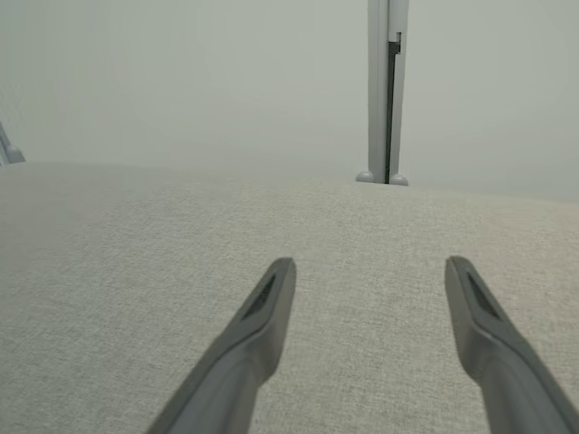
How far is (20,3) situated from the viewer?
0.90 metres

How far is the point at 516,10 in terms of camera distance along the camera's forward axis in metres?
0.55

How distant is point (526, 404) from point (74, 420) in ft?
0.72

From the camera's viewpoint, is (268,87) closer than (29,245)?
No

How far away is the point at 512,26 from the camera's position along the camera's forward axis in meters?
0.56

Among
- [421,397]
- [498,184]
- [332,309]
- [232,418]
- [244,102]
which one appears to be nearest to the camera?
[232,418]

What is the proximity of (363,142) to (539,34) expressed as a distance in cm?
35.9

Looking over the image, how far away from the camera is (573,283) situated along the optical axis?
237 millimetres

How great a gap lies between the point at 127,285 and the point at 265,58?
1.934ft

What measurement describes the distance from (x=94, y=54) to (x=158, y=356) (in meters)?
0.86

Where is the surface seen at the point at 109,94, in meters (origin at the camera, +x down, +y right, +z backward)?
(-0.276, -0.397, -0.932)

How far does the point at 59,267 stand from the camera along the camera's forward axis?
0.32 m

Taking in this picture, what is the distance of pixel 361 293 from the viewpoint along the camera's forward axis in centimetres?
25.1

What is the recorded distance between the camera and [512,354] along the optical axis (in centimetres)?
6.6

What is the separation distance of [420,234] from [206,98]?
65.9 centimetres

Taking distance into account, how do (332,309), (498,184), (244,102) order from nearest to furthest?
(332,309) < (498,184) < (244,102)

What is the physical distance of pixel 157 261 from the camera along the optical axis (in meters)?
0.31

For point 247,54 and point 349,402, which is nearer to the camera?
point 349,402

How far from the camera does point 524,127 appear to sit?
61.6cm

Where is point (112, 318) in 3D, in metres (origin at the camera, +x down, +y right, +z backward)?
(0.066, -0.113, -0.260)

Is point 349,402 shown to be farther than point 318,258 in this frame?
No

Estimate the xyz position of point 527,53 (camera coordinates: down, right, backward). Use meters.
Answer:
(-0.276, 0.393, -0.564)

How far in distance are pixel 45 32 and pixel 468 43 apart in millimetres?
888
